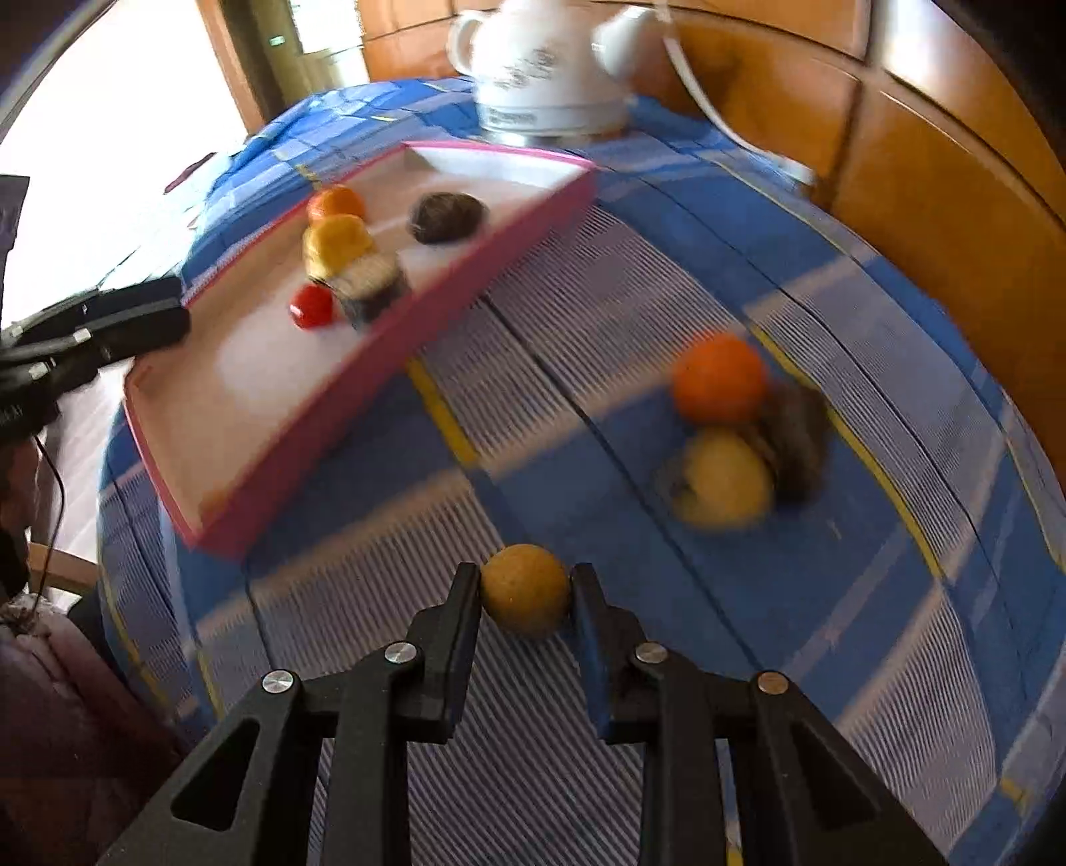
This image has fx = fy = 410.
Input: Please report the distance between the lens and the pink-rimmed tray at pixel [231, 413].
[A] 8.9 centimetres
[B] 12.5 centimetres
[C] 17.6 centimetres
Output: C
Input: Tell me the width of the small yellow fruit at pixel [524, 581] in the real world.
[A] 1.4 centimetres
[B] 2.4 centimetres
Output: B
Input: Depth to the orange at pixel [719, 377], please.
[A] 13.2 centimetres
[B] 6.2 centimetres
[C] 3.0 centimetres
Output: A
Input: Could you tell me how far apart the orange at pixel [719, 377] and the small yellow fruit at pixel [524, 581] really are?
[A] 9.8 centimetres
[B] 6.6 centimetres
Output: A
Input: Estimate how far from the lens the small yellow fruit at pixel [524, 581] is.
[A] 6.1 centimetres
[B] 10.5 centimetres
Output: B
